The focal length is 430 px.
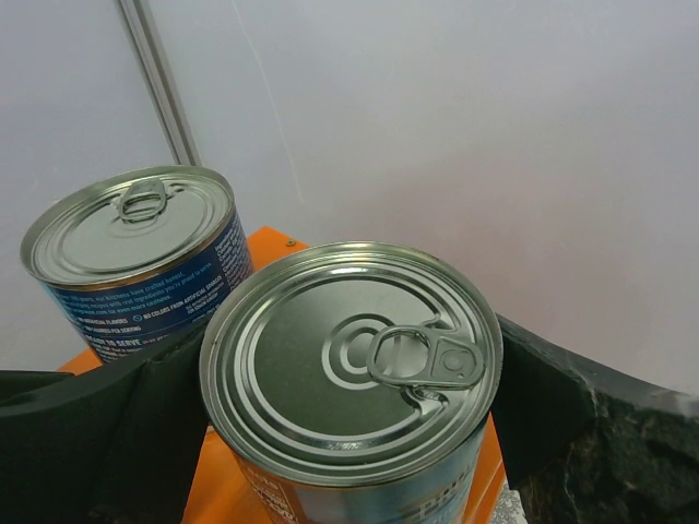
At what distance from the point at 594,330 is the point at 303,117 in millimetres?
387

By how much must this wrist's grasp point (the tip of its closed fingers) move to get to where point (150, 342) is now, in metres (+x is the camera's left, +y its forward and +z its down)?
(0.080, 0.018, 0.011)

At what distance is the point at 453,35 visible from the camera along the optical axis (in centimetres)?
34.0

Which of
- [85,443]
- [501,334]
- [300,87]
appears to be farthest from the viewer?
[300,87]

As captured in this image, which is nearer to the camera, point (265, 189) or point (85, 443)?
point (85, 443)

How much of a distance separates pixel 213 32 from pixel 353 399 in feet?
1.712

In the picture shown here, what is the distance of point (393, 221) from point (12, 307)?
0.514 metres

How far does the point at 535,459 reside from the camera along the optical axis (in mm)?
100

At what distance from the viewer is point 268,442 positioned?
94 millimetres

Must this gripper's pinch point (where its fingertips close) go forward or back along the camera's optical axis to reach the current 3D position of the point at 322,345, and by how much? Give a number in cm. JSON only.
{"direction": "back", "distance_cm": 3.3}

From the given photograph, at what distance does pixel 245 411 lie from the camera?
10.0 cm

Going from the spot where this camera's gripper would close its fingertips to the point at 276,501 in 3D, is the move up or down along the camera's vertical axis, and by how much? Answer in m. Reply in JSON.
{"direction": "down", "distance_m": 0.036}

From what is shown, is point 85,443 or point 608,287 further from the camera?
point 608,287

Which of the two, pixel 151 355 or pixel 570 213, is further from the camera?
pixel 570 213

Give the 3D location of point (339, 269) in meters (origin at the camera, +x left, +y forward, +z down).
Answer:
(0.005, 0.139, 0.001)

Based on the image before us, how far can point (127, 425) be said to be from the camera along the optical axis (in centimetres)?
8.3

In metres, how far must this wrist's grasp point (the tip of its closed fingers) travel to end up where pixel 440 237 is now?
0.343

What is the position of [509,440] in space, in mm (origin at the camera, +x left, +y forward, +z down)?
(-43, 117, 48)

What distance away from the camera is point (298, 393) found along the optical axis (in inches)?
4.09

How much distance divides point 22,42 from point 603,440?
64.6 centimetres

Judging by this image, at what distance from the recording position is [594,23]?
28.3 centimetres

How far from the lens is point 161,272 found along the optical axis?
0.153 metres

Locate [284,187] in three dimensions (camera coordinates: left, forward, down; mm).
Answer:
(95, 592, -110)

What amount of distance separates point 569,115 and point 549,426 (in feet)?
0.992

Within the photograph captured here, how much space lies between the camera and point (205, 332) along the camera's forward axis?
11.9 centimetres

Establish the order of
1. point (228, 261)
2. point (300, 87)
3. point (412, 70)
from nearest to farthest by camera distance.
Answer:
1. point (228, 261)
2. point (412, 70)
3. point (300, 87)
